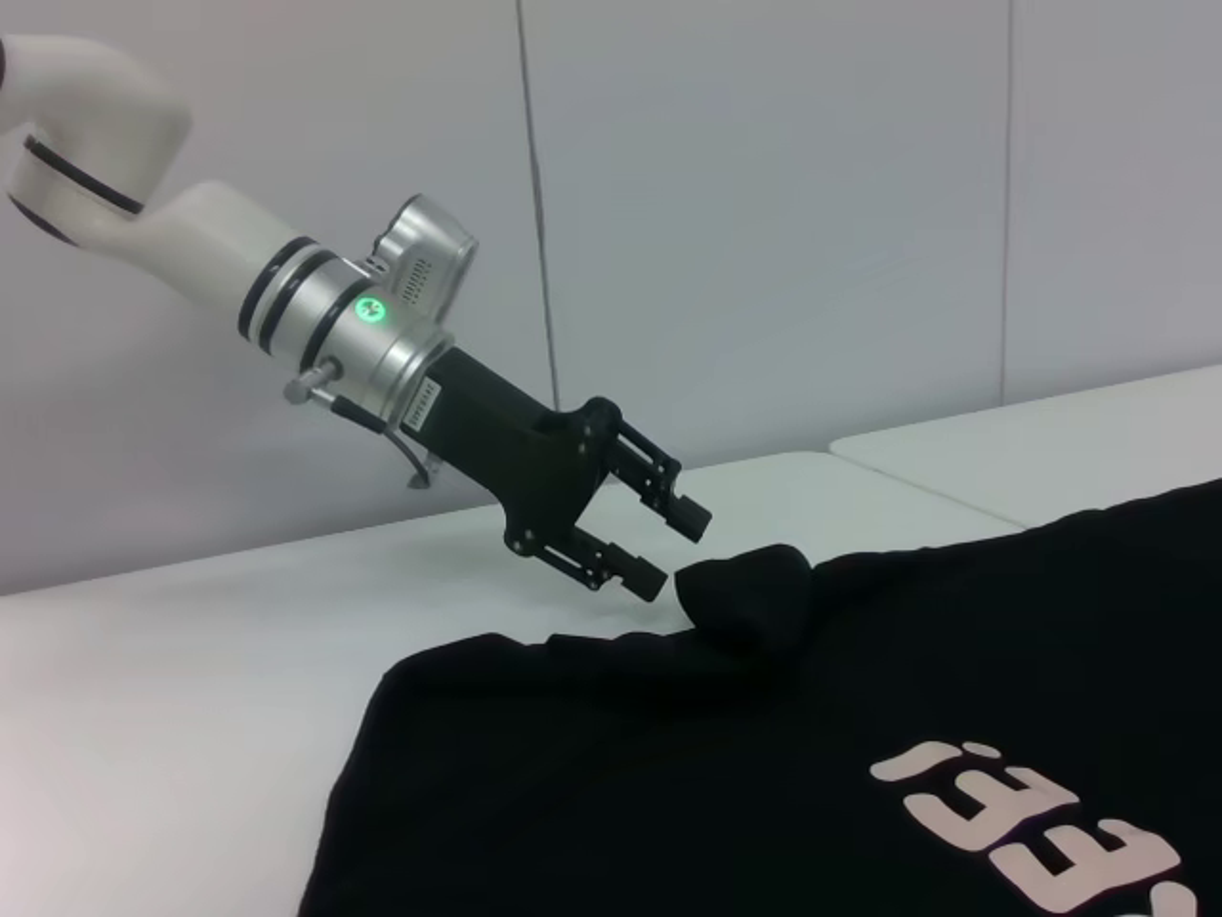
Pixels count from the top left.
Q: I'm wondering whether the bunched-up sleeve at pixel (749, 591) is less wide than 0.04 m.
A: No.
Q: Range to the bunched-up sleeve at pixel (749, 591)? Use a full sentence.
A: The bunched-up sleeve at pixel (749, 591) sits 54.5 cm from the camera.
